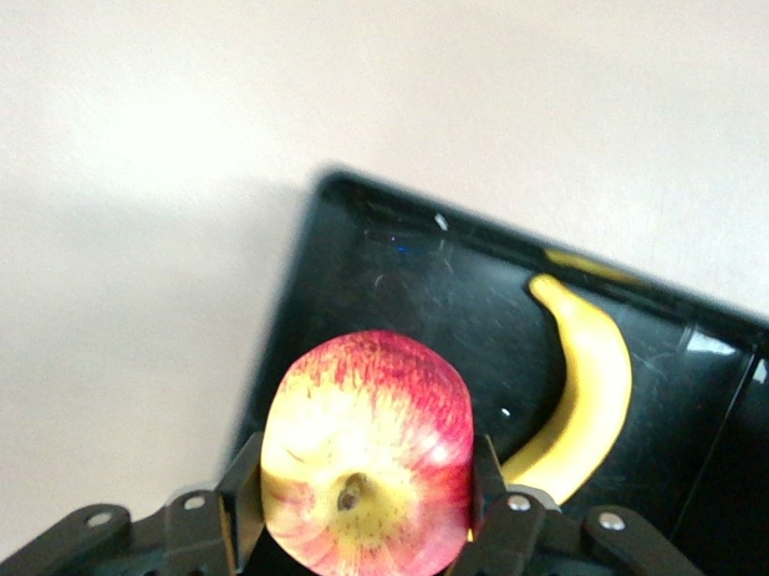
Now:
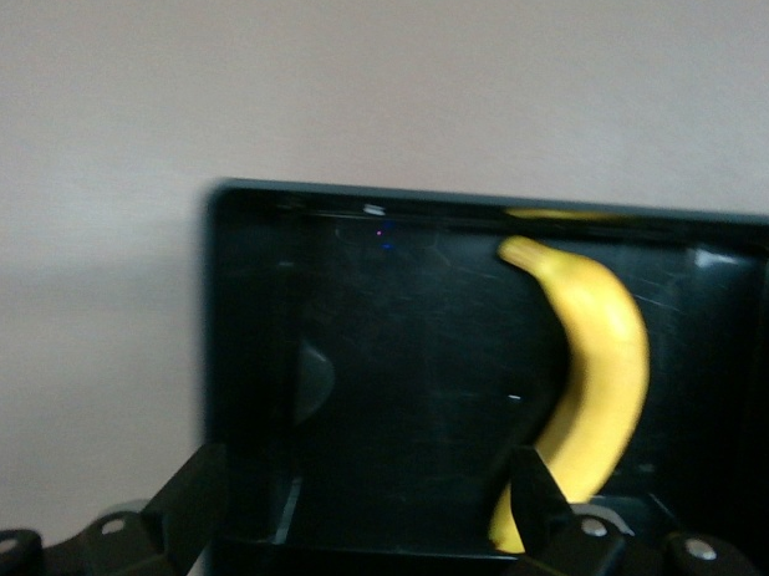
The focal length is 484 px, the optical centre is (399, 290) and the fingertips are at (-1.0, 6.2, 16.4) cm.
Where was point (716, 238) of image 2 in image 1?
[711, 323]
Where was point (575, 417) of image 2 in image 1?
[554, 439]
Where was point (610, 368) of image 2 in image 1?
[594, 407]
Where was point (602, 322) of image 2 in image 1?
[598, 367]
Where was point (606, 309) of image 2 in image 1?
[604, 357]
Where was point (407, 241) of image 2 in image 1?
[455, 255]
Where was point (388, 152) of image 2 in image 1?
[458, 175]
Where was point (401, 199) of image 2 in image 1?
[466, 220]
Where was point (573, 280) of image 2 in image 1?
[583, 325]
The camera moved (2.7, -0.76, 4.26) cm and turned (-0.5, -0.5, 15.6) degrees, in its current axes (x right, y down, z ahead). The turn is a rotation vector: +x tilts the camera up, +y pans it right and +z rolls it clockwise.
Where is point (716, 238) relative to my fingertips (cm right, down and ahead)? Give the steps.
In image 1: (711, 323)
Lens distortion: small
With the camera's turn undone = (711, 323) rotated by (0.5, 0.5, -15.6) degrees = (714, 233)
Disparity in y = 233 - 238 = -5 px, too small to triangulate
Depth by eye: about 26.7 cm
Right of the camera: about 17.7 cm
Down from the camera: about -2.9 cm
From the fingertips = (right, down, depth) - fingertips = (17.7, -2.9, 26.7) - (-1.0, 6.2, 16.4) = (18.7, -9.1, 10.3) cm
Between the fingers? no
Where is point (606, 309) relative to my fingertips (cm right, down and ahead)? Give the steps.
In image 1: (604, 357)
Lens distortion: small, but the point shifts too little to triangulate reliably
Depth by eye: about 26.0 cm
Right of the camera = (x - centre x) * depth / focal length = (606 - 399) * 26.0 / 484 = 11.1 cm
Down from the camera = (y - centre y) * depth / focal length = (309 - 290) * 26.0 / 484 = 1.0 cm
From the fingertips = (right, down, depth) - fingertips = (11.1, 1.0, 26.0) - (-1.0, 6.2, 16.4) = (12.1, -5.2, 9.6) cm
Between the fingers? no
